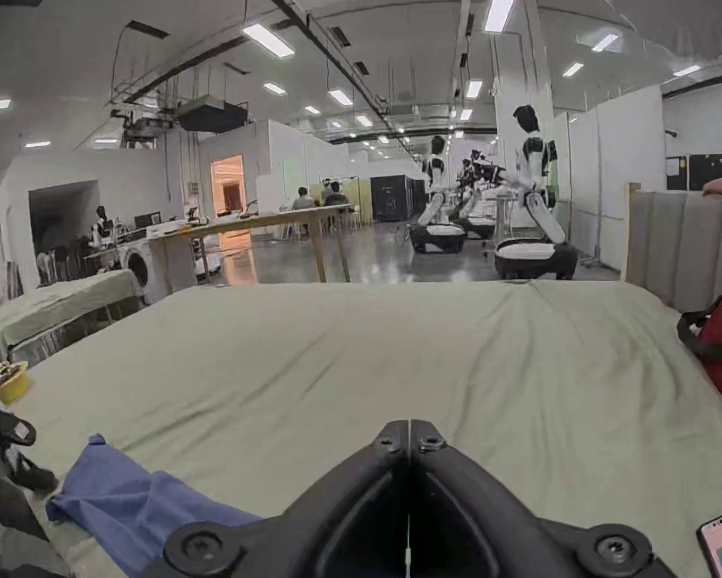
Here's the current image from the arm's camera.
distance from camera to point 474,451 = 32.3 cm
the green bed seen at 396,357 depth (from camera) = 58.7 cm
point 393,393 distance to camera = 47.0 cm
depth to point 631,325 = 52.1 cm
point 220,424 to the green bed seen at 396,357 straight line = 35.0 cm
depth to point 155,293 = 251.7 cm
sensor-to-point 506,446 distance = 31.8 cm
